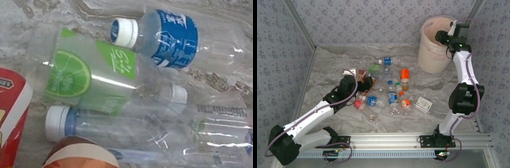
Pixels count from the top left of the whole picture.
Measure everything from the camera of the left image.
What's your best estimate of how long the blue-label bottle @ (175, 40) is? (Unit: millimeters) 158
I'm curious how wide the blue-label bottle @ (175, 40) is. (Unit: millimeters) 58
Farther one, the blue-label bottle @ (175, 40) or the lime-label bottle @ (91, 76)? blue-label bottle
